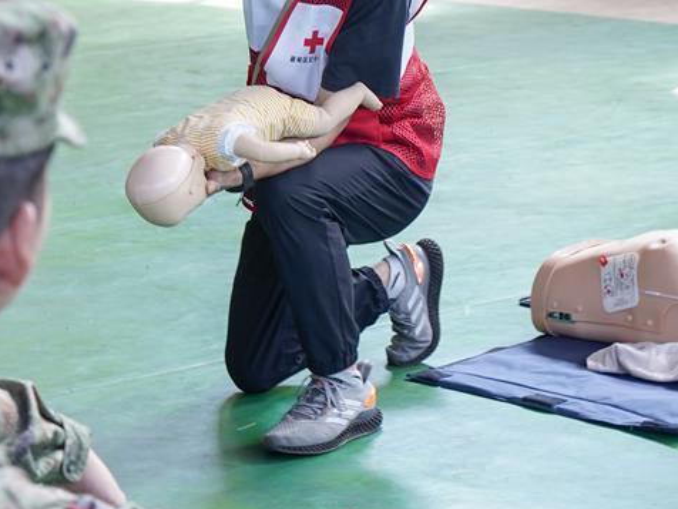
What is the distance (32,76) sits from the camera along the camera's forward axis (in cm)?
183

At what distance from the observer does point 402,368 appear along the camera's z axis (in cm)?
507

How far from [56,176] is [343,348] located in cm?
289

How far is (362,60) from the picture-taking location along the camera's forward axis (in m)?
4.56

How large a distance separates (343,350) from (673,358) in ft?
2.72

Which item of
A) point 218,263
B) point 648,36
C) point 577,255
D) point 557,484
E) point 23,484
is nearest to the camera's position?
point 23,484

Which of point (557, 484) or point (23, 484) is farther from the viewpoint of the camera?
point (557, 484)

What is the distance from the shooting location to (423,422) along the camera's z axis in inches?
184

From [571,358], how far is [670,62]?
4.14 m

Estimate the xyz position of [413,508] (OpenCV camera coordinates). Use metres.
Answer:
(0.15, 0.52, 4.17)

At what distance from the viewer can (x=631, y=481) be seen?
14.0ft

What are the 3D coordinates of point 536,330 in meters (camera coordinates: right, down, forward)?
(0.51, 0.20, 5.31)

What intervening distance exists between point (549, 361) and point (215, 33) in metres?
5.48

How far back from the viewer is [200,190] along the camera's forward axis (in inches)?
174

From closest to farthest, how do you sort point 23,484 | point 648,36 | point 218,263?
point 23,484 < point 218,263 < point 648,36

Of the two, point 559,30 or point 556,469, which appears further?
point 559,30

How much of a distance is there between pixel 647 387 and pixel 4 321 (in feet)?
6.05

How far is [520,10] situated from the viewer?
10628 mm

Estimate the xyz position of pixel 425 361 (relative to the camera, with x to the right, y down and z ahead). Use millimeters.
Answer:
(215, 267, 5090)

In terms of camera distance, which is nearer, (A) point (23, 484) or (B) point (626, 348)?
(A) point (23, 484)

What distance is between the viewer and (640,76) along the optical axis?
28.3 feet

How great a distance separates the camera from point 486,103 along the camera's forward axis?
827cm

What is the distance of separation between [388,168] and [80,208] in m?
2.32
